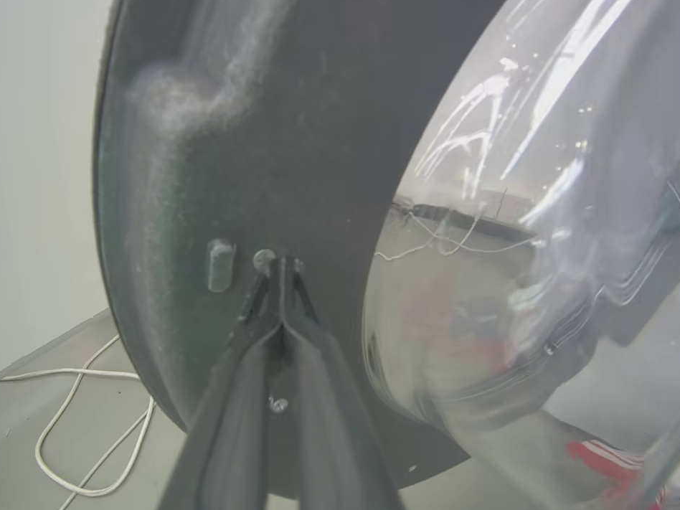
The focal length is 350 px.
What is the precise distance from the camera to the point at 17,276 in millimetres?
653

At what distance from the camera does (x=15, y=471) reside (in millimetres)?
536

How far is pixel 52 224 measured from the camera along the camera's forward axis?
2.235 feet

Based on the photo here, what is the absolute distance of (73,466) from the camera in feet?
1.82

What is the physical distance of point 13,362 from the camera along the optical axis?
0.70 metres

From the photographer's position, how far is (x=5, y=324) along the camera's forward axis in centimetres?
66.1

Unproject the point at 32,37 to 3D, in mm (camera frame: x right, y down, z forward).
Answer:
(-543, -387, 529)

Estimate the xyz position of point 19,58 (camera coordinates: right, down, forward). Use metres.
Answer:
(-0.563, -0.348, 0.525)

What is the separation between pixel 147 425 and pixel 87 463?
10.9 cm

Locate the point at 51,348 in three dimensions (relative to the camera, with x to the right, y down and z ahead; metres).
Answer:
(-0.714, 0.234, 0.783)

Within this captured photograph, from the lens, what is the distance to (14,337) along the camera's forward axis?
687 millimetres

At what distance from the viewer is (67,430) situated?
2.007ft

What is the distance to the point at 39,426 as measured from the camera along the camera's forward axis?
24.17 inches

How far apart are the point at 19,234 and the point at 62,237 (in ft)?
0.28

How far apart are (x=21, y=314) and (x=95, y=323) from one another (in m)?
0.19
